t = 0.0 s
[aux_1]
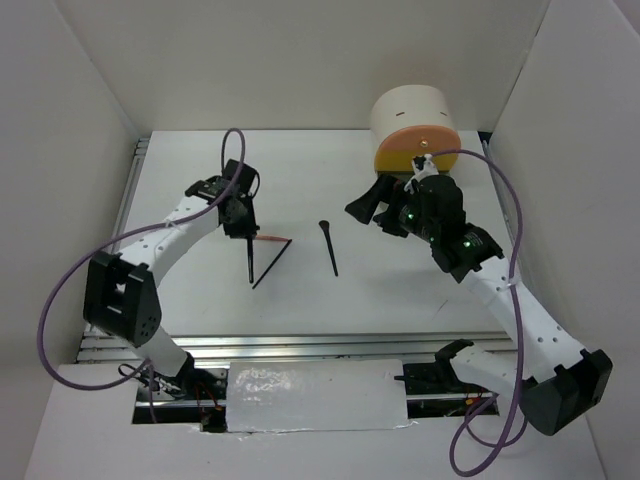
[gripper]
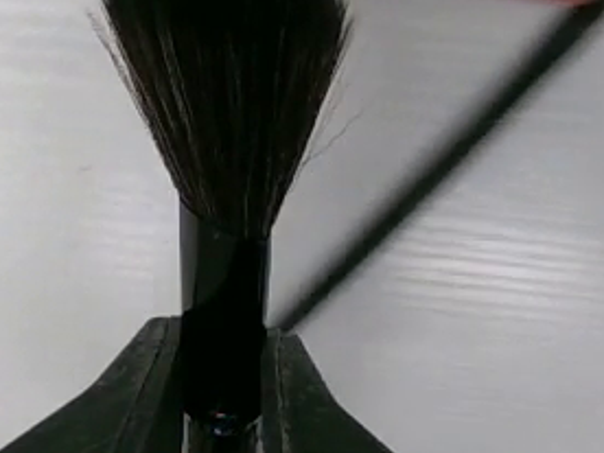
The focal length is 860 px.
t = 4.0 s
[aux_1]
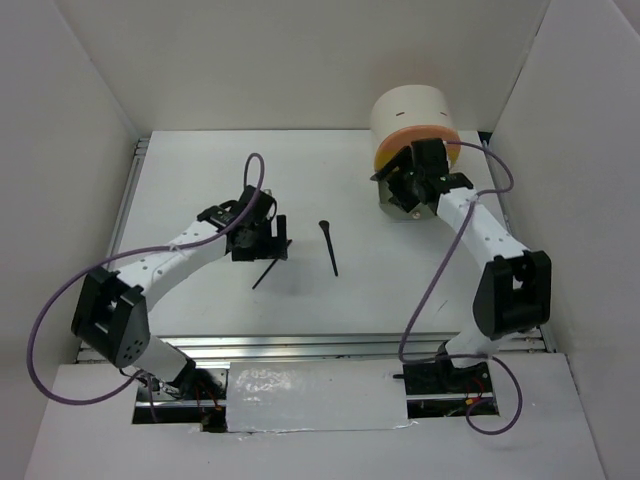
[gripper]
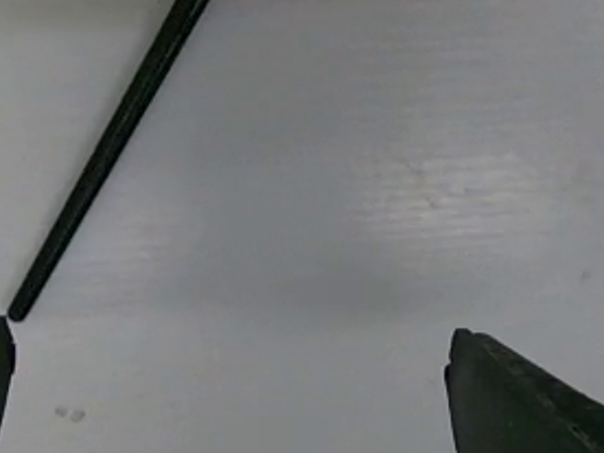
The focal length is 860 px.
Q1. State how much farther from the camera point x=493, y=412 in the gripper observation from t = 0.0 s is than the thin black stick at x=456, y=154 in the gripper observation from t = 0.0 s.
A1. 4.1 centimeters

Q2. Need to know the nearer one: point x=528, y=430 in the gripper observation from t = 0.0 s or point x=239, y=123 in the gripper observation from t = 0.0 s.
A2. Point x=239, y=123 in the gripper observation from t = 0.0 s

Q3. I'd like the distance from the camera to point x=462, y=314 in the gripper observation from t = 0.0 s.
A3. 27.1 centimeters

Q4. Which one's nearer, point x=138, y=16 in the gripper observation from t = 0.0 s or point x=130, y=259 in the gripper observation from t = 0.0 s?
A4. Point x=138, y=16 in the gripper observation from t = 0.0 s

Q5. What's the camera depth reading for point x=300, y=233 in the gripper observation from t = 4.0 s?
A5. 24.5 centimeters

